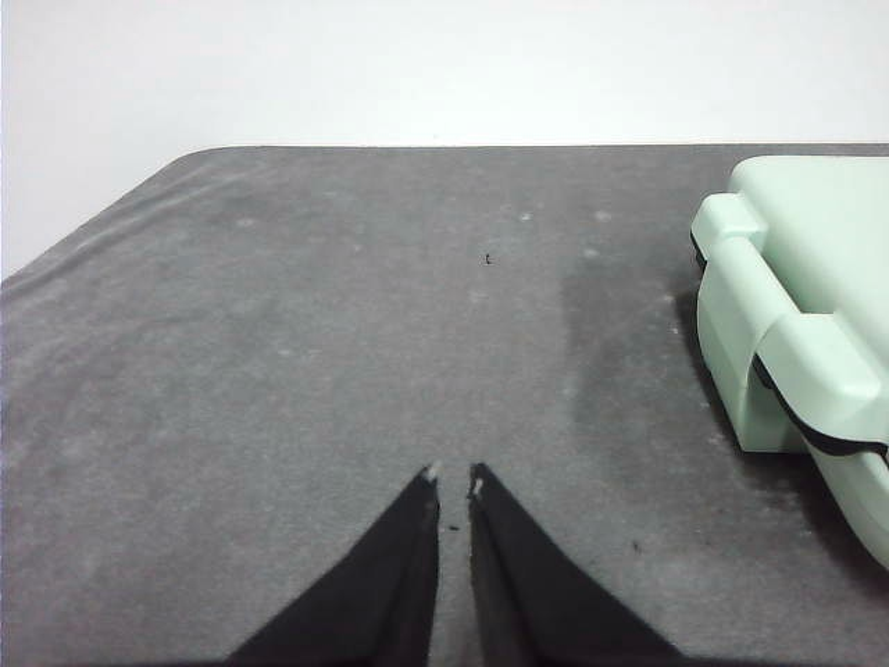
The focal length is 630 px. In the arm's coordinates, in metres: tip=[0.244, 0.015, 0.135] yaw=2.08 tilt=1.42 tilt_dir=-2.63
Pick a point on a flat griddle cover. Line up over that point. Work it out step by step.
Flat griddle cover: pixel (820, 299)
Going straight down, the gripper lands: below the image
Gap right in the image: about 0.142 m
Gap up in the image: about 0.131 m
Image right, in the arm's axes = (cos(yaw), sin(yaw)) = (cos(2.08), sin(2.08)) = (-0.487, 0.873)
Image up, in the arm's axes = (-sin(yaw), cos(yaw)) = (-0.873, -0.487)
Move = gap right * image right + gap up * image up = 0.142 * (-0.487, 0.873) + 0.131 * (-0.873, -0.487) = (-0.184, 0.060) m
Goal = tip + move = (0.244, 0.015) + (-0.184, 0.060) = (0.060, 0.075) m
Distance to move = sqrt((-0.184)^2 + 0.060^2) = 0.194 m
Lined up already (within 0.02 m)? 0.194 >= 0.02, so no
